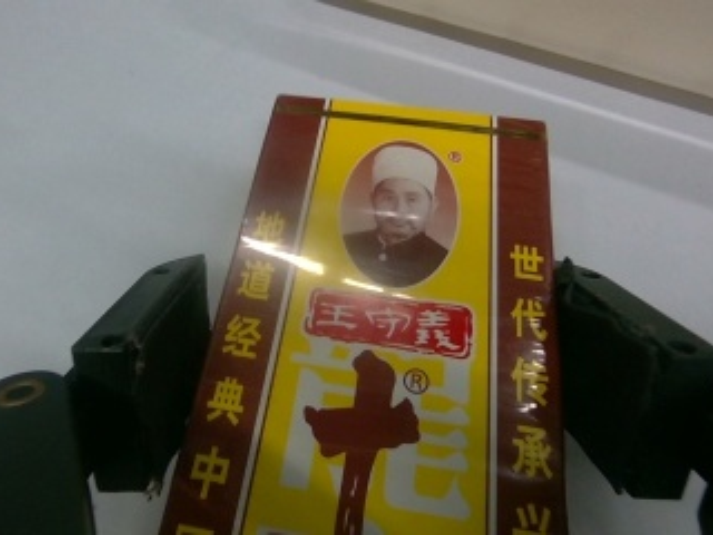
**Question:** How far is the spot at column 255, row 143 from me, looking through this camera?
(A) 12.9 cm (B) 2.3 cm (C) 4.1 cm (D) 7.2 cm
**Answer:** (A) 12.9 cm

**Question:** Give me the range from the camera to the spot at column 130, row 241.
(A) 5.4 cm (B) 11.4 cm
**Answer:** (B) 11.4 cm

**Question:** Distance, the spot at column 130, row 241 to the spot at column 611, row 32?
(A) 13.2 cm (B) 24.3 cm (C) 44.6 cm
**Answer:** (A) 13.2 cm

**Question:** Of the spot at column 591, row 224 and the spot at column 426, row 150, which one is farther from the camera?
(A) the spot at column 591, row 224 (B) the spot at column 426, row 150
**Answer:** (A) the spot at column 591, row 224

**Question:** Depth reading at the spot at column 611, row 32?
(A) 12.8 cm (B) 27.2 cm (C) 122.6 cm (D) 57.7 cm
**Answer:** (A) 12.8 cm

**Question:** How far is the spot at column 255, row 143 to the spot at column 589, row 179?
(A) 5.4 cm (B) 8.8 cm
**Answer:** (B) 8.8 cm

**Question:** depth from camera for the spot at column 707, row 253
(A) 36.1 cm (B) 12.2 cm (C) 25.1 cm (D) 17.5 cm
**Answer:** (B) 12.2 cm

